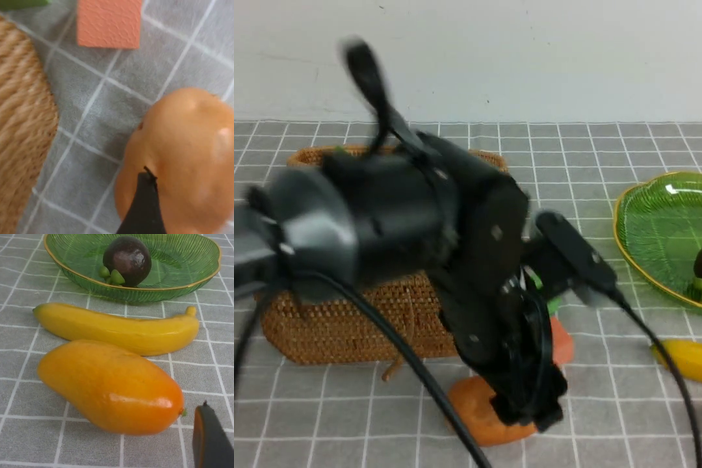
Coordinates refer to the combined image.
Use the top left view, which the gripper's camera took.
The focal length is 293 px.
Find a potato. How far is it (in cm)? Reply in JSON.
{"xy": [187, 152], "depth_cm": 13.7}
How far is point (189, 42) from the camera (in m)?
0.192
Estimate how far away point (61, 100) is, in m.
0.199
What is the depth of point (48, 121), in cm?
17.1
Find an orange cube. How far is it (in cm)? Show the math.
Location: (109, 22)
Endpoints: (76, 24), (140, 24)
Span in the image = 140 - 76 = 64 px
Real span ≈ 3.3 cm
Depth = focal length · real span / span in the image = 293 · 3.3 / 64 = 15.1 cm
